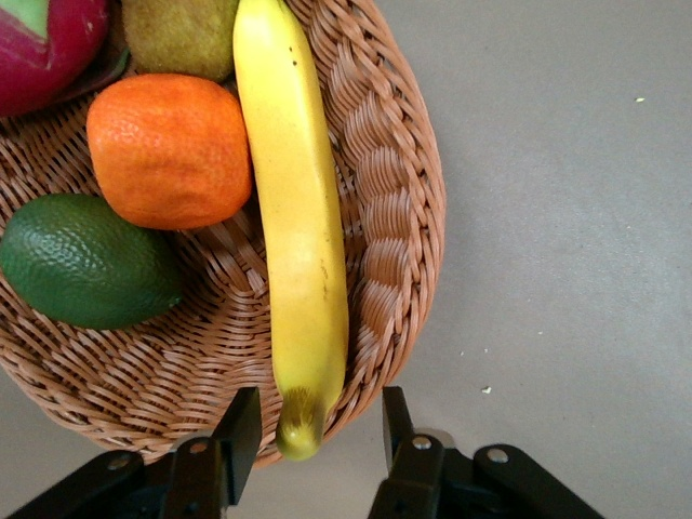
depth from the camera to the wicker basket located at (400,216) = 17.9 cm
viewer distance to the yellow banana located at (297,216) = 19.0 cm
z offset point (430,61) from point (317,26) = 4.7 cm
